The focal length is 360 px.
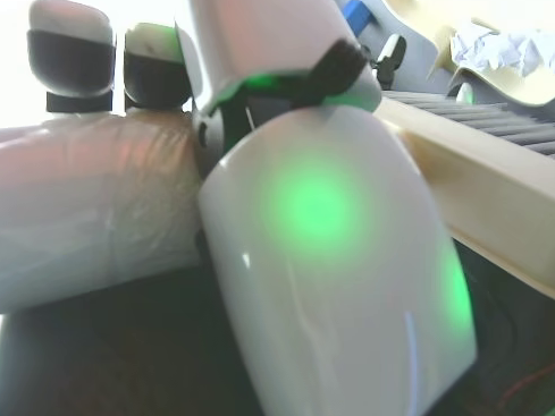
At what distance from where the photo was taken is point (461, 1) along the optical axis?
0.281m

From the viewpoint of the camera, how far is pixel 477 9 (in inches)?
10.89

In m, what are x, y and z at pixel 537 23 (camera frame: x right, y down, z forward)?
(0.178, -0.127, 0.243)

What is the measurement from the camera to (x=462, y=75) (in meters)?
0.356

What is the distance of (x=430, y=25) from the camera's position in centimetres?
32.9

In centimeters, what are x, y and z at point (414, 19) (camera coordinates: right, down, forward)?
(12.6, -17.3, 33.2)

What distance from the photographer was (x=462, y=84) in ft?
1.201

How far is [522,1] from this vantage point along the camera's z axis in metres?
0.237

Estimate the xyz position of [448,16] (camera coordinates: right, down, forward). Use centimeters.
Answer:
(14.6, -16.3, 30.7)

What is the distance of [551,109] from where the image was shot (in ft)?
1.038

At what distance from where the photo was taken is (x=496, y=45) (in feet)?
0.924

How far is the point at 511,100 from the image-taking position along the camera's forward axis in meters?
0.324
